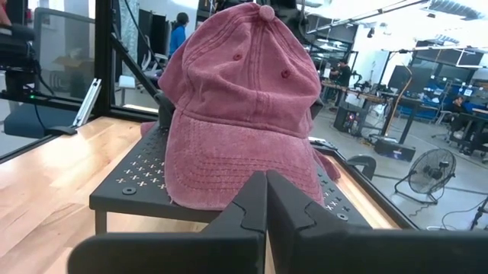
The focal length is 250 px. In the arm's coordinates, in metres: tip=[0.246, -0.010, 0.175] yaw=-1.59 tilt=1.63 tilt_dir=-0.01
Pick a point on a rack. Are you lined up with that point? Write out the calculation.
Rack: at (134, 179)
Where the gripper would land if lowered vertically: below the picture
Error right in the picture ≈ -0.086 m
Error up in the picture ≈ 0.079 m
Picture right, in the arm's axes = (cos(yaw), sin(yaw)) = (cos(-1.59), sin(-1.59)) = (-0.019, -1.000)
Picture up, in the arm's axes = (-sin(yaw), cos(yaw)) = (1.000, -0.019)
Move = error right · picture right + error up · picture up = -0.086 · (-0.019, -1.000) + 0.079 · (1.000, -0.019) = (0.081, 0.084) m
New position = tip + move = (0.246, -0.010) + (0.081, 0.084) = (0.327, 0.074) m
Length of the move = √(0.081² + 0.084²) = 0.117 m
Lined up (within 0.02 m)? 0.117 ≥ 0.02, so no
